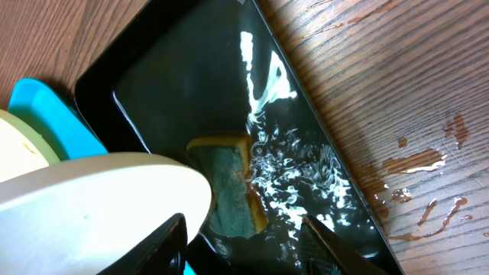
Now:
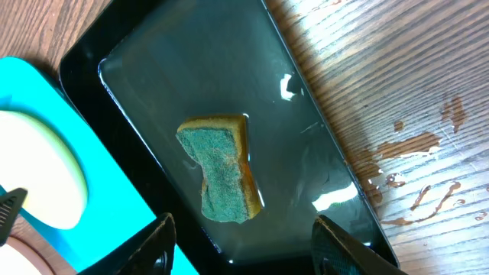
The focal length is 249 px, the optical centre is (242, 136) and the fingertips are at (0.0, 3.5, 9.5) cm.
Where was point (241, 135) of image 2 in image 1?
[248, 152]
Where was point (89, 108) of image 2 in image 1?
[101, 124]
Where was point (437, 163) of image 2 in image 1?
[442, 179]
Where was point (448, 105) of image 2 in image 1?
[450, 123]
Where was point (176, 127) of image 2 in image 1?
[185, 145]
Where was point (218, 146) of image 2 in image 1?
[226, 163]
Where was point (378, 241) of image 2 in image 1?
[383, 255]
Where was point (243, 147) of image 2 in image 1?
[250, 163]
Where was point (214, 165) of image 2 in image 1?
[222, 181]
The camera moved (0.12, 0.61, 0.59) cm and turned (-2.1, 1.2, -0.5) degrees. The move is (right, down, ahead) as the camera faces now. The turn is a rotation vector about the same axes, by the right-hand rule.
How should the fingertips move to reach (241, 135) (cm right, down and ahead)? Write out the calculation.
In image 1: (248, 152)
Lens distortion: small
Corrected for the turn = (248, 152) rotated by (2.1, -1.2, 0.5) degrees = (243, 143)
Disparity in y = 143 - 135 = 8 px, too small to triangulate
Estimated depth ≈ 20.1 cm
Right of the camera = (x - centre x) × depth / focal length = (241 - 242) × 20.1 / 249 = -0.1 cm
Down from the camera = (y - centre y) × depth / focal length = (135 - 136) × 20.1 / 249 = -0.1 cm
From the fingertips = (right, down, depth) - fingertips = (-0.1, -0.1, 20.1) - (0.0, 3.5, 9.5) = (-0.1, -3.6, 10.6) cm
Between the fingers? no
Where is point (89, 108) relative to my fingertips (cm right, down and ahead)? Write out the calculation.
In image 1: (101, 124)
Lens distortion: small
Corrected for the turn = (101, 124) rotated by (2.1, -1.2, 0.5) degrees = (94, 113)
Disparity in x = 94 - 89 = 5 px, too small to triangulate
Estimated depth ≈ 22.4 cm
Right of the camera ≈ -13.9 cm
Down from the camera ≈ -2.6 cm
From the fingertips = (right, down, depth) - fingertips = (-13.9, -2.6, 22.4) - (0.0, 3.5, 9.5) = (-13.9, -6.1, 12.9) cm
Between the fingers? no
